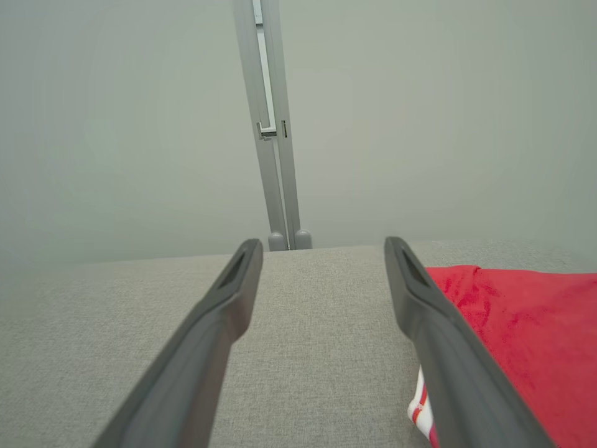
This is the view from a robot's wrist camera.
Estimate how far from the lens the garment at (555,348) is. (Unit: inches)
~8 in

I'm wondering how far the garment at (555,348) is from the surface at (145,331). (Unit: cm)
~36 cm

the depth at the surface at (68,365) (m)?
~0.29 m

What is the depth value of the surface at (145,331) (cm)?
~32 cm

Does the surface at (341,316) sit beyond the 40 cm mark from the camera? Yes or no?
no

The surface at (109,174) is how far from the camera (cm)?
~70 cm

